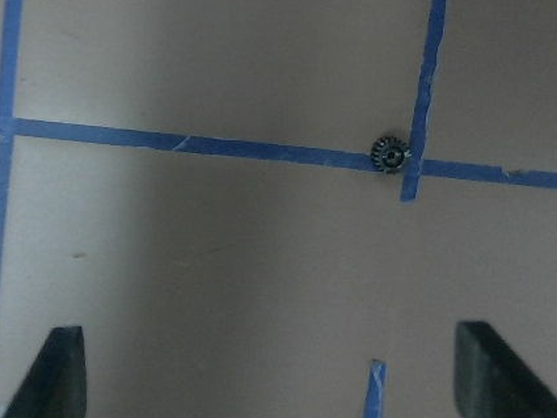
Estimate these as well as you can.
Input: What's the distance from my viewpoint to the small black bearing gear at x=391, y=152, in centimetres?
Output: 35.9
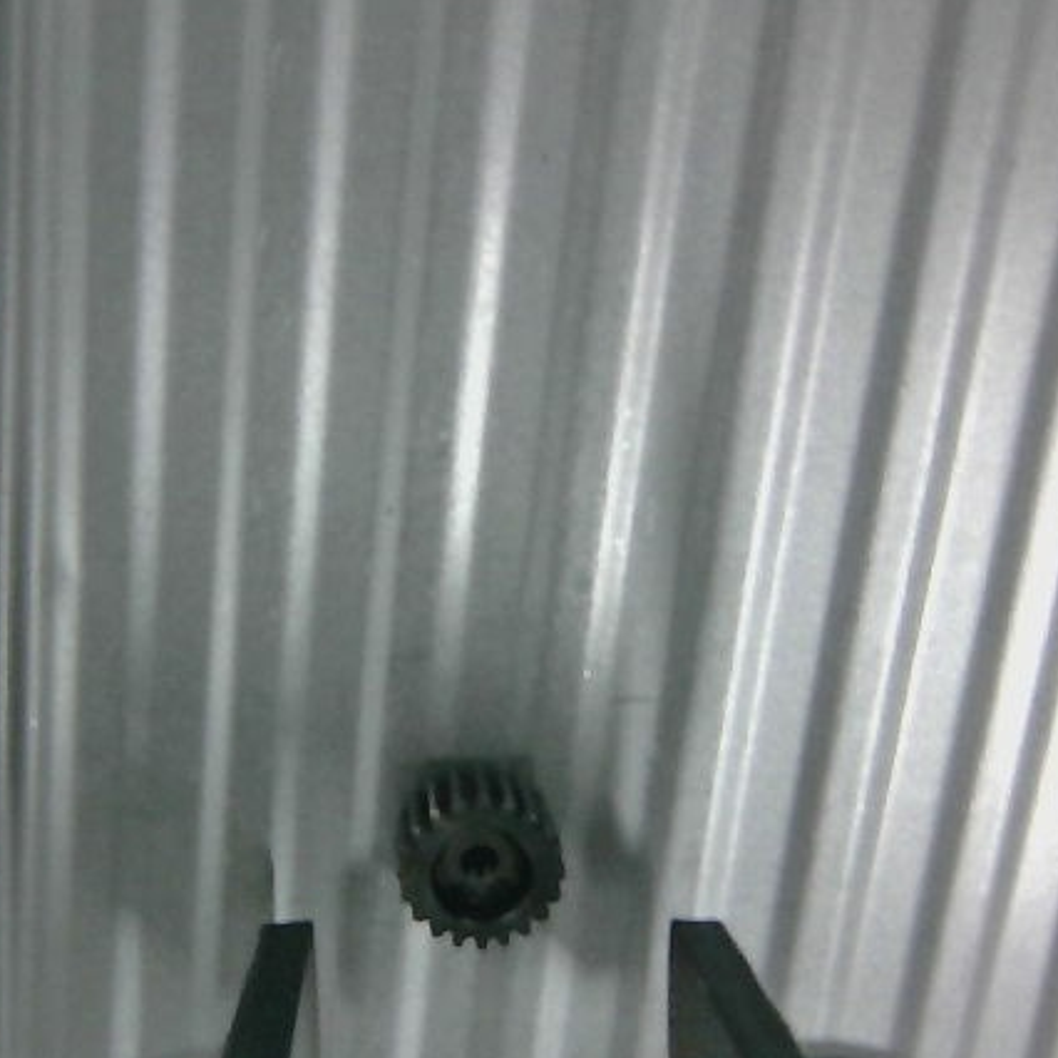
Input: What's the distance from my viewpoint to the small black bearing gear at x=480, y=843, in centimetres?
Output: 14.7
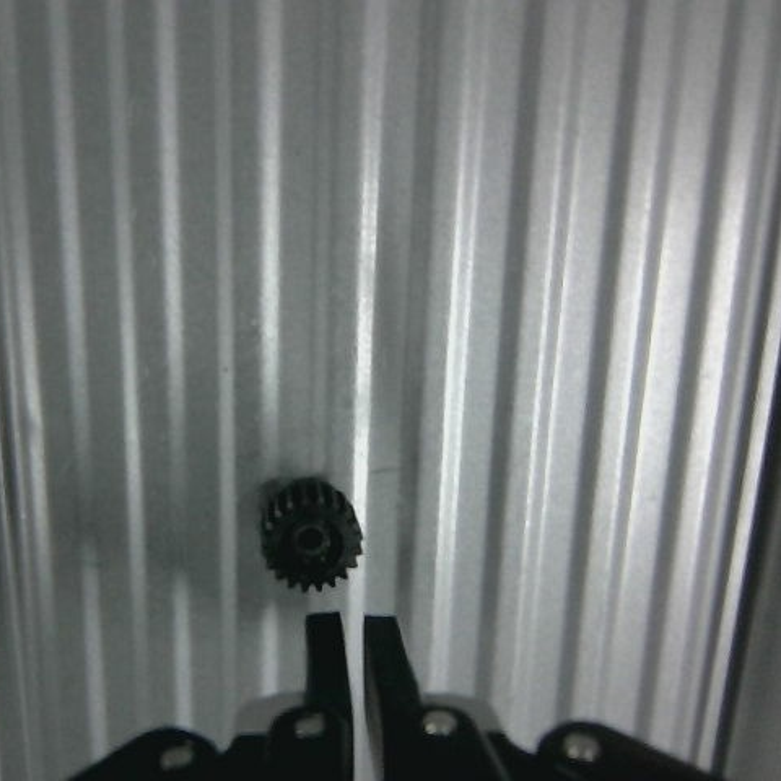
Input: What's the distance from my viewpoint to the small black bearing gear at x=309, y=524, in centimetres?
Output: 15.9
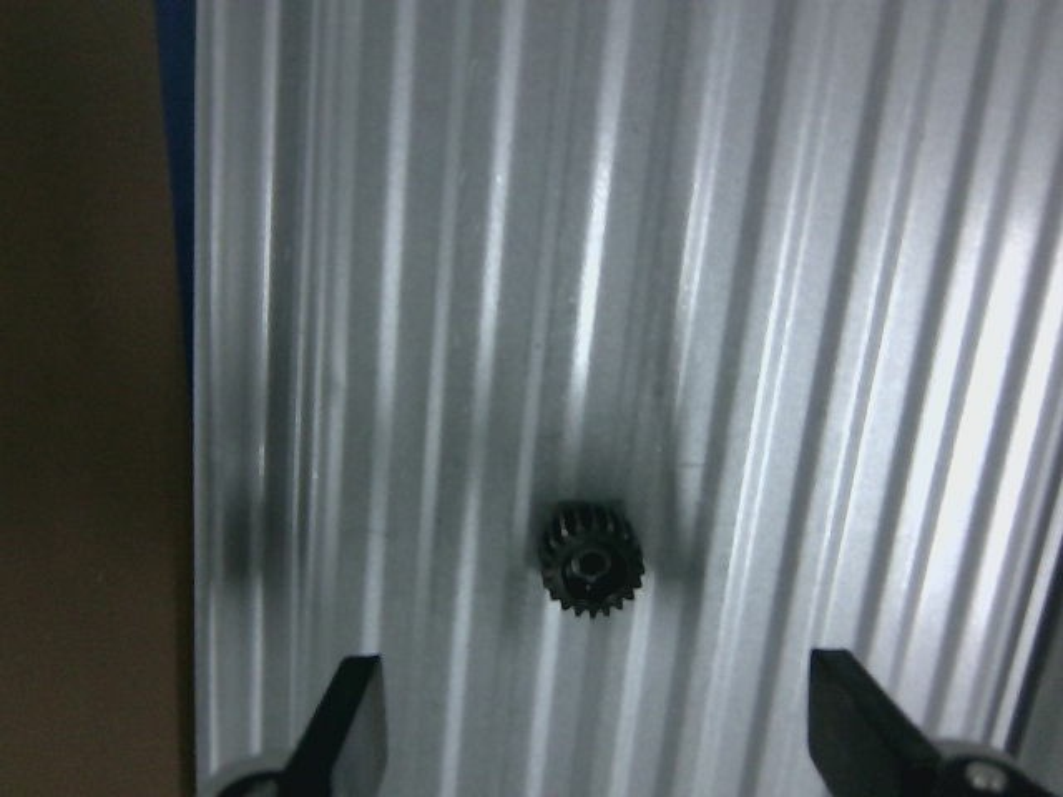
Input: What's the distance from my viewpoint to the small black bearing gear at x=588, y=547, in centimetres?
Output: 15.9
